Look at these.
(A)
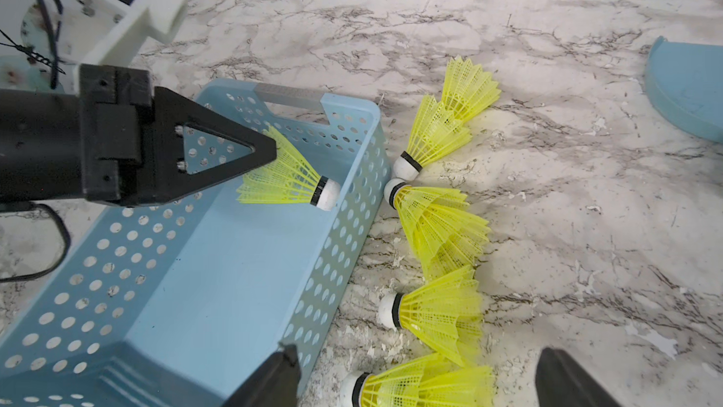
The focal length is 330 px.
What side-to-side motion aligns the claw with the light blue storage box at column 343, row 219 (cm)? 5.3 centimetres to the left.
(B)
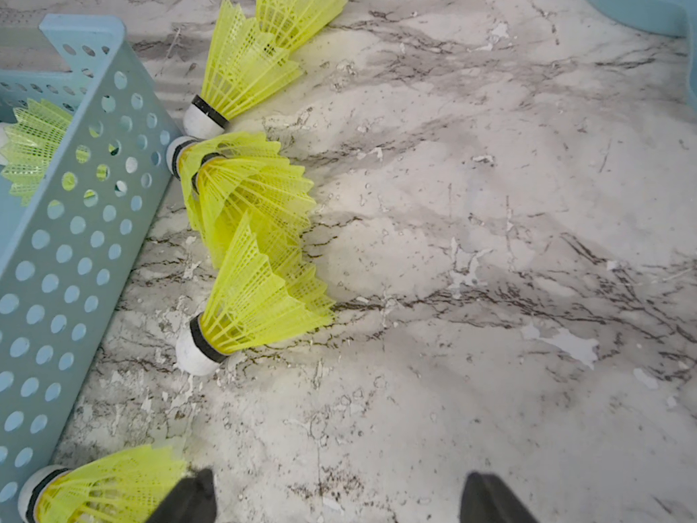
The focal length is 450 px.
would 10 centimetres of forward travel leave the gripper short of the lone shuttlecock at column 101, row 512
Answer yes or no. No.
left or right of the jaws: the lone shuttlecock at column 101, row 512 Left.
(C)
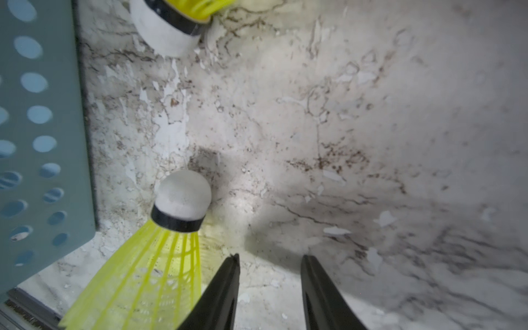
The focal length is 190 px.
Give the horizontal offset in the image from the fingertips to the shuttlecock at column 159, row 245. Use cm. 4.9 centimetres to the left.
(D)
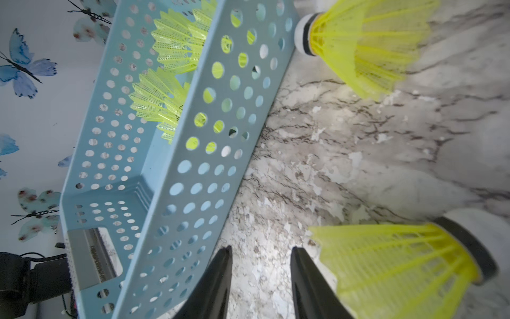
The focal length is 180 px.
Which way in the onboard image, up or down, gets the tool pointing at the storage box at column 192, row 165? Up.
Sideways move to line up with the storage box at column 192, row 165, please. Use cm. 4.1 centimetres to the left.
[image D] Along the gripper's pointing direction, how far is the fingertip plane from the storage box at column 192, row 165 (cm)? About 3.8 centimetres.
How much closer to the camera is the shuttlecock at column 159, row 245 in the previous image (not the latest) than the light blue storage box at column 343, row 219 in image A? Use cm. 17.1 centimetres.
